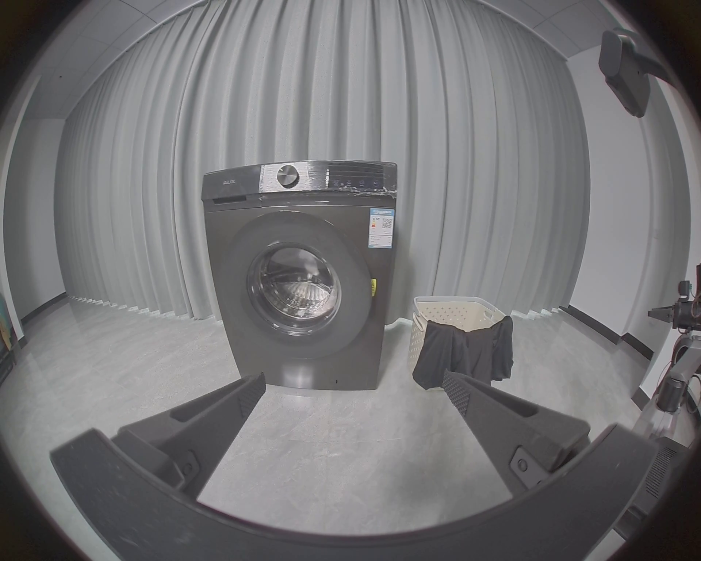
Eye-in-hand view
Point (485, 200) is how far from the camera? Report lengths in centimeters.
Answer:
101.0 centimeters.
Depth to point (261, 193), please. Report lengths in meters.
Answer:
The camera is 0.478 meters from point (261, 193).
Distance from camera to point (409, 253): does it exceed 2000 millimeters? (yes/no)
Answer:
no
